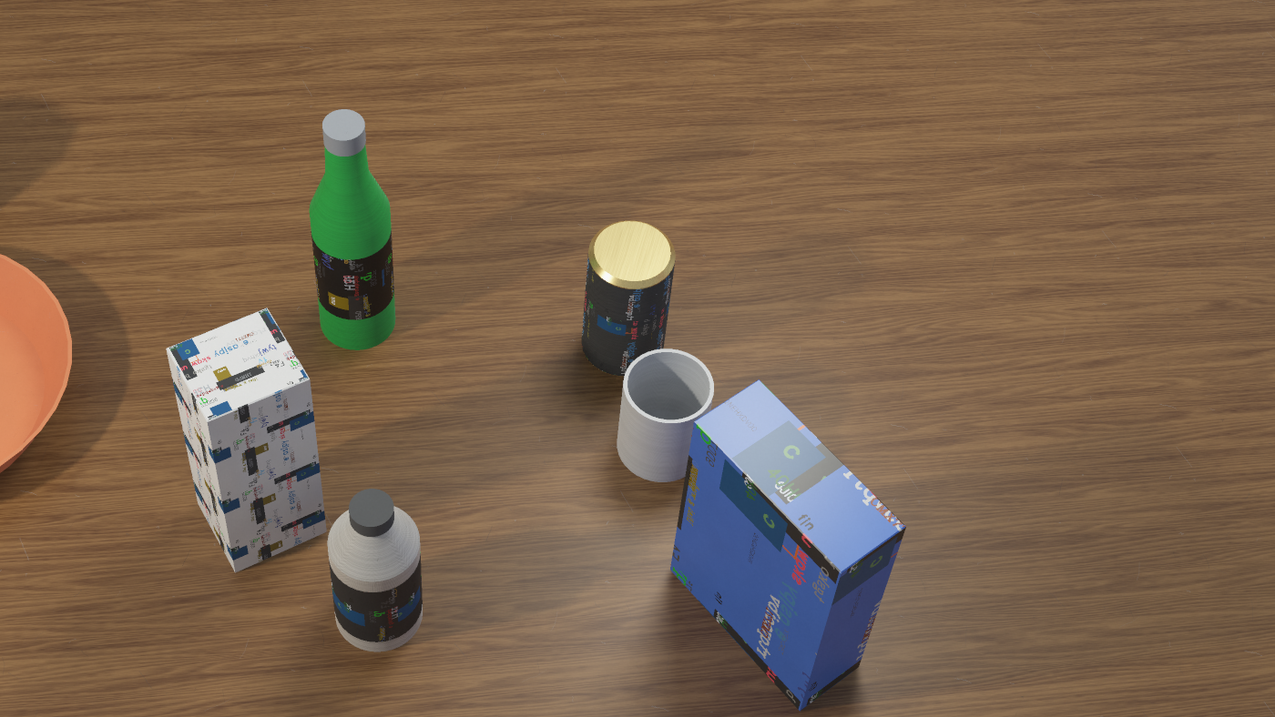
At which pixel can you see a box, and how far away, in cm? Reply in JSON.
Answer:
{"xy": [249, 438], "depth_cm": 136.0}

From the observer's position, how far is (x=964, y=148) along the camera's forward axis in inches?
69.92

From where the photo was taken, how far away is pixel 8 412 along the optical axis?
154.4 centimetres

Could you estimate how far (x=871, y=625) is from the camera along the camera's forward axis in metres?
1.415

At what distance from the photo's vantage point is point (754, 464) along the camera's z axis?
4.360 feet

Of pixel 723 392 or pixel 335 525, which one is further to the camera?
pixel 723 392

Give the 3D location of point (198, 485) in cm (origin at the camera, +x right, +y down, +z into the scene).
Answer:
(-31.8, 9.2, 146.9)

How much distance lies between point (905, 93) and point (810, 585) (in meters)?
0.631

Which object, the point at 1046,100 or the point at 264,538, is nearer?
the point at 264,538

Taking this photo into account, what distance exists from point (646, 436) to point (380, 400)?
22.0cm

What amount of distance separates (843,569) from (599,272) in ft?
1.122

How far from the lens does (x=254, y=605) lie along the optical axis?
1466 mm

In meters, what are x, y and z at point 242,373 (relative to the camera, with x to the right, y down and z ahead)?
(-0.262, 0.010, 1.344)

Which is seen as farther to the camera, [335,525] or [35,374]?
[35,374]

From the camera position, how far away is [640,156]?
1.745 m

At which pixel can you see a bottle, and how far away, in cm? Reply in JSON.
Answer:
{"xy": [375, 572], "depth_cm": 136.7}

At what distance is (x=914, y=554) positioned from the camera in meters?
1.529

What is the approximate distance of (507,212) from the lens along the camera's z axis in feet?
5.572

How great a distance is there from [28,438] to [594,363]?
1.419ft
